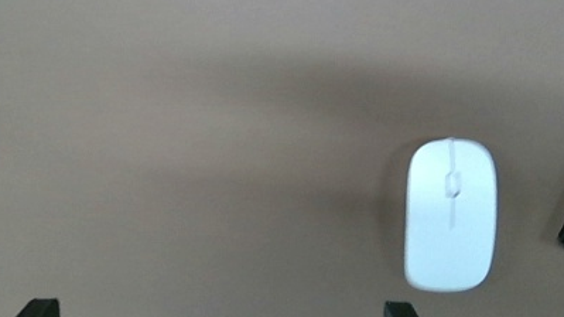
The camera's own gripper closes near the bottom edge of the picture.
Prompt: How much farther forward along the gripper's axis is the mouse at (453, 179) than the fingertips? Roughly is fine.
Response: 208 mm.

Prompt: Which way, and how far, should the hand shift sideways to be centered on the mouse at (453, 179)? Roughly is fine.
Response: Right 143 mm.

